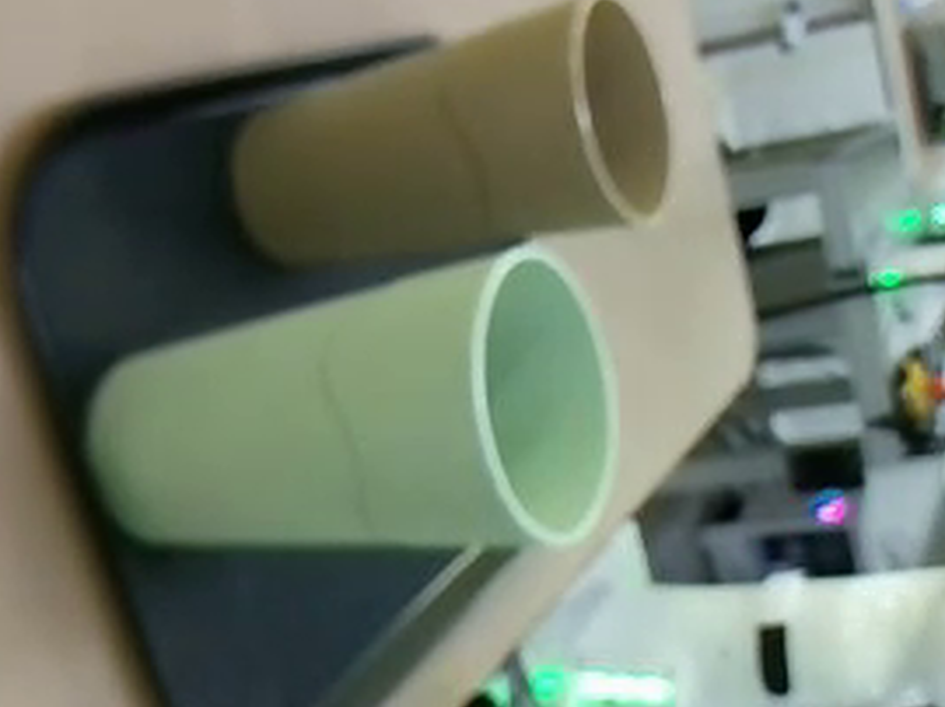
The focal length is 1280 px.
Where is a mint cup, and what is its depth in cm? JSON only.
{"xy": [421, 411], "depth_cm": 33.2}
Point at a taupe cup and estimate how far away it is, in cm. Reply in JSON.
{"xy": [516, 131], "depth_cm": 41.5}
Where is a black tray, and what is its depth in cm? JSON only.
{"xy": [274, 652], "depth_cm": 48.2}
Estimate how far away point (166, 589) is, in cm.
43.1
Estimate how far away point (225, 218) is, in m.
0.475
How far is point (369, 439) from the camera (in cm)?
34.3
